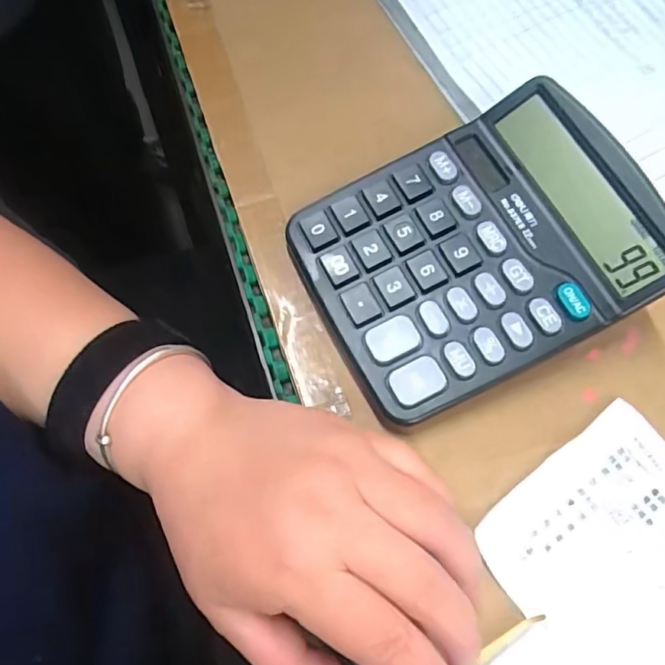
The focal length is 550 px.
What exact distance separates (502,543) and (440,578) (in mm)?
55

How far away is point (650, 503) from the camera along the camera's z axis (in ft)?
0.795

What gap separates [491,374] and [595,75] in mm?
192

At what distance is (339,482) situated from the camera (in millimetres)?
195

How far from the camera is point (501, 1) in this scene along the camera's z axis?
0.330m

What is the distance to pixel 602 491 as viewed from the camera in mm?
242

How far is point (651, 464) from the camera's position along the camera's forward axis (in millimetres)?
247

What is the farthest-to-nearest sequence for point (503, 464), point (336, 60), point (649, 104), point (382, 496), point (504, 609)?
point (336, 60)
point (649, 104)
point (503, 464)
point (504, 609)
point (382, 496)

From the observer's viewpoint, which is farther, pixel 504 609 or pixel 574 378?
pixel 574 378

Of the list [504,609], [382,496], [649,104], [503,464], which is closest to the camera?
[382,496]

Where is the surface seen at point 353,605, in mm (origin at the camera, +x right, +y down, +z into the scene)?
(7, 89, 176)

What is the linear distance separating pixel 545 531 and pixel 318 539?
11.0cm

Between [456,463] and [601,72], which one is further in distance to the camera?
[601,72]

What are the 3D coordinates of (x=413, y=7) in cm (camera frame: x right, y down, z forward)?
(4.5, -18.1, 32.3)

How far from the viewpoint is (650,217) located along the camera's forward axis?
0.246 metres

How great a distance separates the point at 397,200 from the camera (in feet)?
0.874

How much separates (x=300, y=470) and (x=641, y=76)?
291 millimetres

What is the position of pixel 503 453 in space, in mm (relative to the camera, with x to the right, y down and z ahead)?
(75, 54, 247)

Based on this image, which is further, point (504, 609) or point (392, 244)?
point (392, 244)

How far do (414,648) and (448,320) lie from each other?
131 millimetres

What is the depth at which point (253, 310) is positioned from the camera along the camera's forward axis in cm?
27.1

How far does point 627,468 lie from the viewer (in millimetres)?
246

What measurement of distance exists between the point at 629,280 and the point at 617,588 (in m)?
0.129
